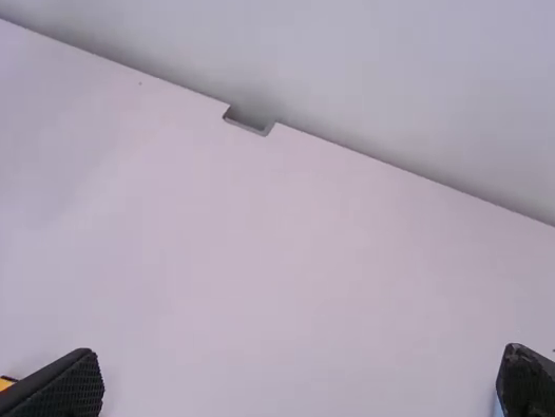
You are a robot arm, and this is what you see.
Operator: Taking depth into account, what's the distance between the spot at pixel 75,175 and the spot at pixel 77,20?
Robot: Approximately 261 mm
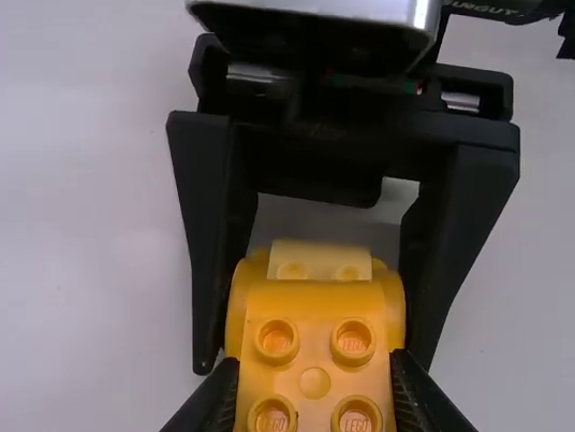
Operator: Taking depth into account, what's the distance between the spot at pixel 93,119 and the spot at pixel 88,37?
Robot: Approximately 84 mm
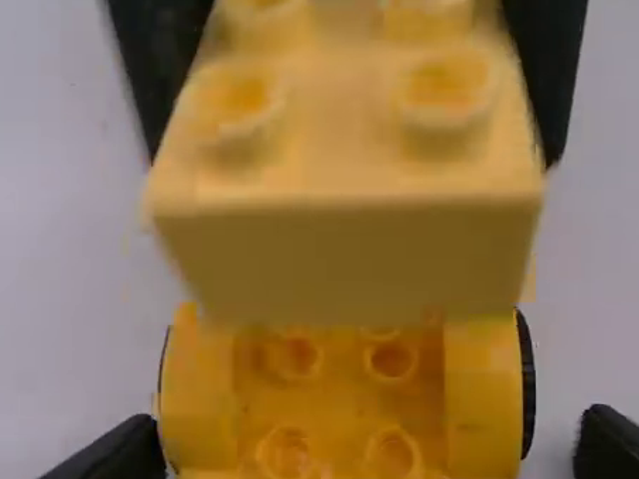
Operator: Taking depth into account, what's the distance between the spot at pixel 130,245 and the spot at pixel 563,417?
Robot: Approximately 108 mm
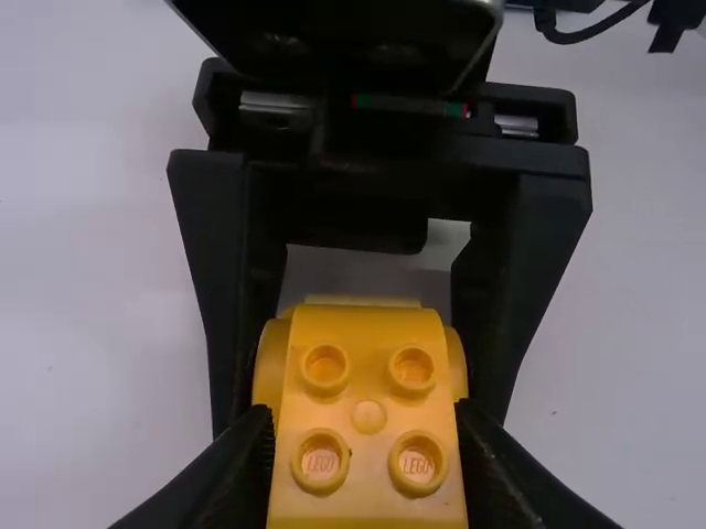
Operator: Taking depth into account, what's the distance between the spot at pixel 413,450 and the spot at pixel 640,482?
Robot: Approximately 94 mm
